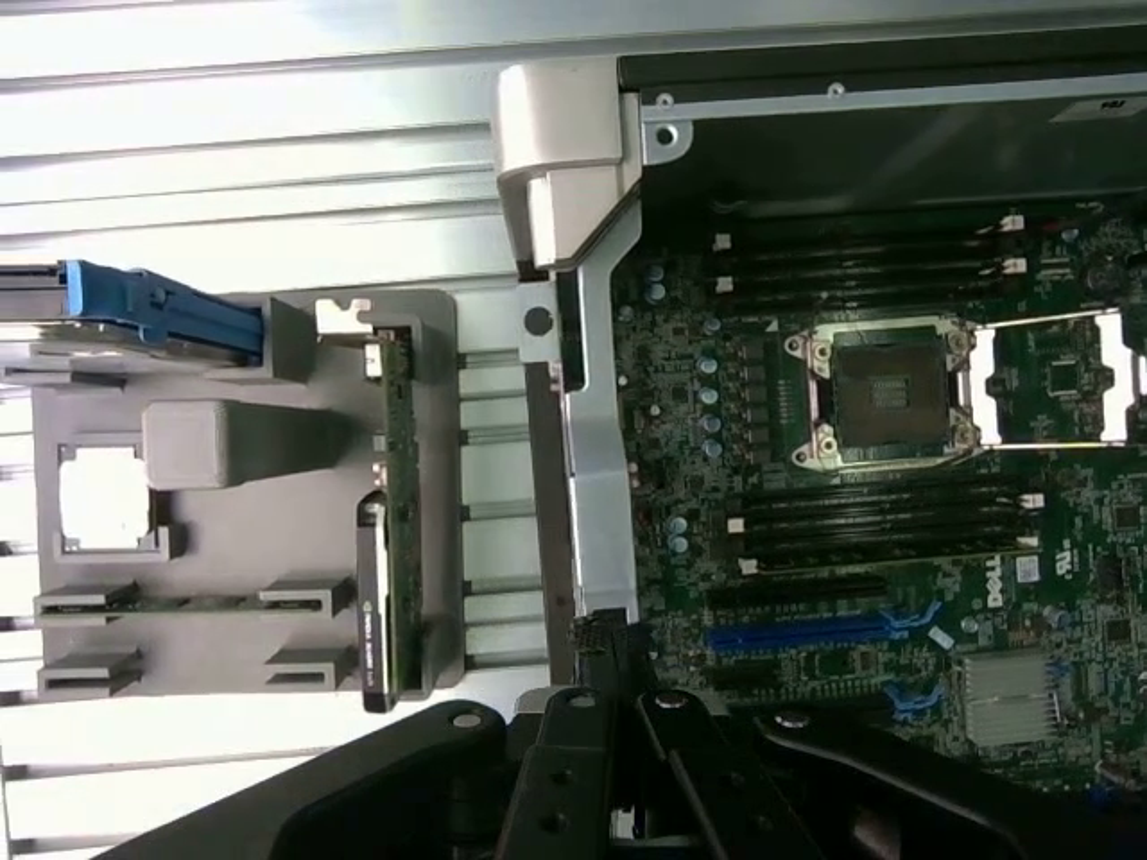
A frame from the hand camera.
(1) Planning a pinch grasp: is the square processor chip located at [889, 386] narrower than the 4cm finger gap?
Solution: no
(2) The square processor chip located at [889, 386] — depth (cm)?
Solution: 35.1
